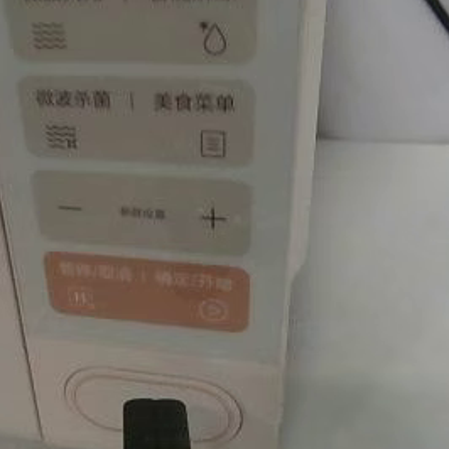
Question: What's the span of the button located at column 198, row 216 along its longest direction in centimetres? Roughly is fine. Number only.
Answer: 6

